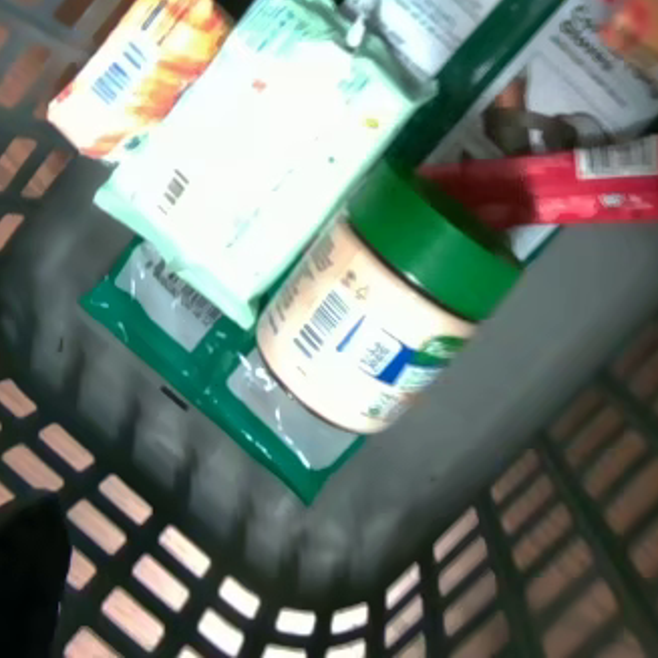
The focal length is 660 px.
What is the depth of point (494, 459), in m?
0.291
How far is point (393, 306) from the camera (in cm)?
21.6
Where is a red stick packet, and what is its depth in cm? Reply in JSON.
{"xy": [614, 184], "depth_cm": 25.7}
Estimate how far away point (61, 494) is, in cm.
27.2
